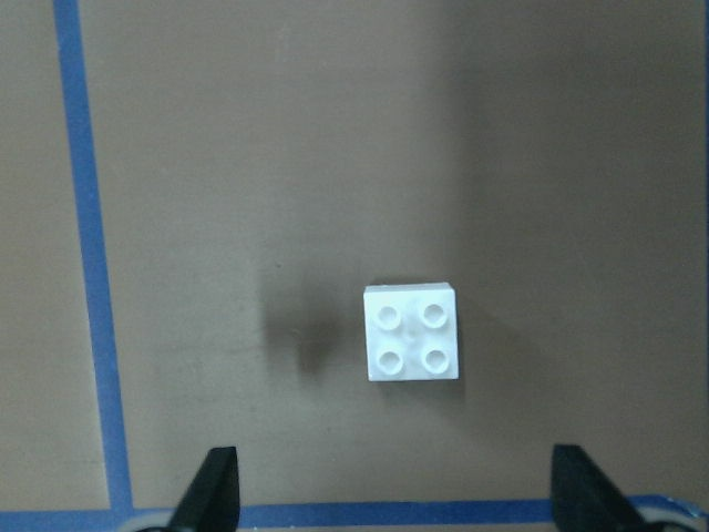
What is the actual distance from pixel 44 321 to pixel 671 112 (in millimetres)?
252

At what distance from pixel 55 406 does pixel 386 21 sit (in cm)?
19.9

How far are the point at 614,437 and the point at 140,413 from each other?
187mm

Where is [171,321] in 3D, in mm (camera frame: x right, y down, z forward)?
(-74, 21, 203)

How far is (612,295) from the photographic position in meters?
0.193

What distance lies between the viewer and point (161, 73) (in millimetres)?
194

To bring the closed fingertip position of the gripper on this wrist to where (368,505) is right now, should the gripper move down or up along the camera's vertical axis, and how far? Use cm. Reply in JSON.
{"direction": "down", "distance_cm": 3.8}

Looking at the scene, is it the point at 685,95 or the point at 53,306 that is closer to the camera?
the point at 685,95

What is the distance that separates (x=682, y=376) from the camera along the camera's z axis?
0.194 metres

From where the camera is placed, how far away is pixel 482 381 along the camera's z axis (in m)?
0.199

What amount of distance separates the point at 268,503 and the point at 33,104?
7.17 inches

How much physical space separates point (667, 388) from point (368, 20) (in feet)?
0.584

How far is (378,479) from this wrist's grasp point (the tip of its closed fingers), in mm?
52

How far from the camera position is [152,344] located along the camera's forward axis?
204mm

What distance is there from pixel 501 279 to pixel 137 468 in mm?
164

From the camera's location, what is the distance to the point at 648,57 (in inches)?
7.25

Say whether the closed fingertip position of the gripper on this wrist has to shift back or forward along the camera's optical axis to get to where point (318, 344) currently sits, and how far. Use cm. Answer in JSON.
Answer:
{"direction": "forward", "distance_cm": 4.1}

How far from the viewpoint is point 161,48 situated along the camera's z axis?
19.3 cm

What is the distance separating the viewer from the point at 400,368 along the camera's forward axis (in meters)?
0.177

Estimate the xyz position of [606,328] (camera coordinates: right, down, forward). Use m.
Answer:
(0.094, 0.023, 0.194)

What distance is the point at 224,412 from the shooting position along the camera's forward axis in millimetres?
205

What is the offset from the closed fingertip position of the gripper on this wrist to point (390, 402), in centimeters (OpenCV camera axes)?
(0.1, -0.5, 4.2)

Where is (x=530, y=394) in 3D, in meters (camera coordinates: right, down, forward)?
(0.067, 0.049, 0.198)
